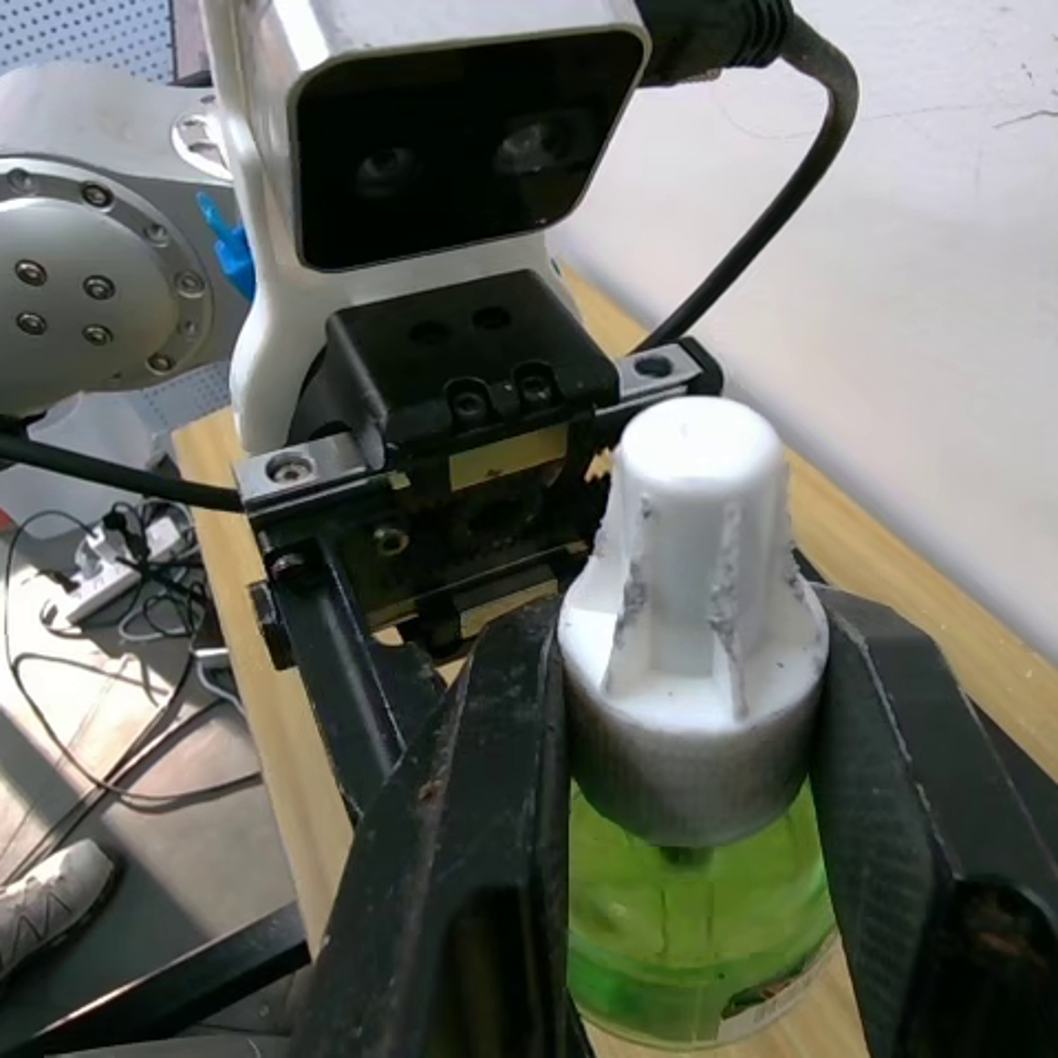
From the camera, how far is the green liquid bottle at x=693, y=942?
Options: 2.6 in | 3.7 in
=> 3.7 in
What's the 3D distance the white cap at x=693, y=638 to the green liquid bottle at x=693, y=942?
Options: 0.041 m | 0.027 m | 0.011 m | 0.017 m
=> 0.041 m
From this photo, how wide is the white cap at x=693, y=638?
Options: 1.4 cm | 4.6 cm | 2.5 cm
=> 2.5 cm
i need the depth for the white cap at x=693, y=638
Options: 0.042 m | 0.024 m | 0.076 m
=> 0.076 m
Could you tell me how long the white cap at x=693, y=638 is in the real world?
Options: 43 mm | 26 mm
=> 43 mm
